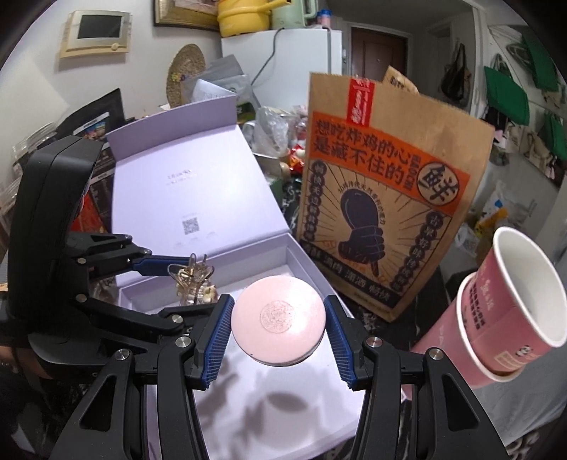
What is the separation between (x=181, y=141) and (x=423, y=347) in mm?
411

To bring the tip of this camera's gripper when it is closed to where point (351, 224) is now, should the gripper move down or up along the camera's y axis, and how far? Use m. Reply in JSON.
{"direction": "up", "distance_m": 0.053}

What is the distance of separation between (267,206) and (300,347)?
20.2 cm

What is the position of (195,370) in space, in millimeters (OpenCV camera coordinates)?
(-31, 47, 66)

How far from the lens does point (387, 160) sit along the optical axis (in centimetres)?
14.5

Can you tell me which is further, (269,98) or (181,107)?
(269,98)

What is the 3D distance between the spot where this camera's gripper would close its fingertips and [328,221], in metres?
0.12

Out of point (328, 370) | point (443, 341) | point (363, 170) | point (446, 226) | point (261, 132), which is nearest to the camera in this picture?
point (443, 341)

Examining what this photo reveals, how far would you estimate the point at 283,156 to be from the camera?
398 millimetres

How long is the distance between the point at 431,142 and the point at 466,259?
331 mm

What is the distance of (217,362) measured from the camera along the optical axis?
0.275 ft

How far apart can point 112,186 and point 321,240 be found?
0.36m

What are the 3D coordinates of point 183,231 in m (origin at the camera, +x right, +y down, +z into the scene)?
(-0.114, -0.012, 0.243)

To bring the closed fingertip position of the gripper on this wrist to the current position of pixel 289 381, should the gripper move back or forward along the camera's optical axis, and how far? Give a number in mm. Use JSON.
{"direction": "forward", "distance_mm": 56}

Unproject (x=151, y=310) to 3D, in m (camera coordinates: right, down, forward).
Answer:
(-0.170, 0.092, 0.243)

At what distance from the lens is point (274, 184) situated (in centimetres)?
33.9

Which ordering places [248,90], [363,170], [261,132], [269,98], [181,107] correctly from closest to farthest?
[363,170], [181,107], [261,132], [248,90], [269,98]

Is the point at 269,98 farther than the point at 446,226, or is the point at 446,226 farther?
the point at 269,98

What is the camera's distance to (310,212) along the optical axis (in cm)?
23.2

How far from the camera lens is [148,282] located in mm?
217

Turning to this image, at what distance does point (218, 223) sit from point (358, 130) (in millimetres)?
183

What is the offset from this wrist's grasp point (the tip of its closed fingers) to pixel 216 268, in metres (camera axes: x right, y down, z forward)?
(-0.075, -0.005, 0.120)

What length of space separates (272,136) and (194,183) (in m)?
0.19

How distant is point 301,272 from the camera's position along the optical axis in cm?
25.9

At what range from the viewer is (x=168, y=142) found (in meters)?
0.30

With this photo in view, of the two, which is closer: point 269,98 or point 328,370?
point 328,370

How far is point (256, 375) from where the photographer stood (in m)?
0.19
